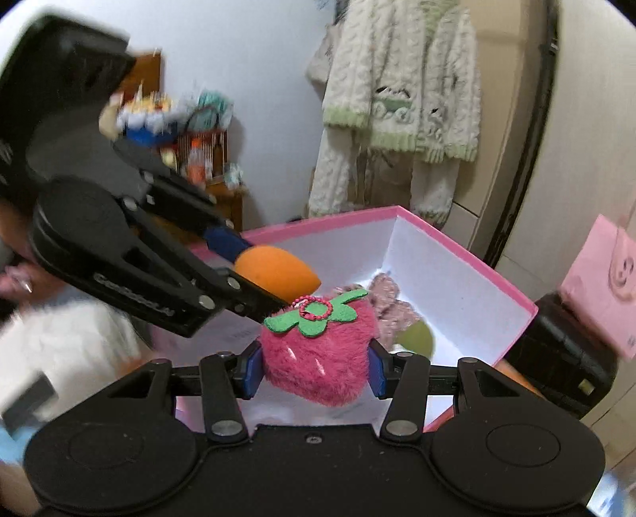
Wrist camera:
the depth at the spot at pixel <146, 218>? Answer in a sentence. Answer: It's roughly 4.6 in from the lens.
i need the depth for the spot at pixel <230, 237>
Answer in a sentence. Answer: It's about 7.2 in away.
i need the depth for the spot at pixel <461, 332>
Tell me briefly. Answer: Roughly 11.9 in from the viewpoint.
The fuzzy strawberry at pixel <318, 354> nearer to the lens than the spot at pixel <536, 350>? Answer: Yep
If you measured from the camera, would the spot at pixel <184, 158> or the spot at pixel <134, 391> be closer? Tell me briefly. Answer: The spot at pixel <134, 391>, I think.
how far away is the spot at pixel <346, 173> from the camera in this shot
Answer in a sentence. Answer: I'd estimate 35.2 in.
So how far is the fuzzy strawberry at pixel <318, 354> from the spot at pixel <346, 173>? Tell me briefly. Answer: Best guess: 33.8 in.
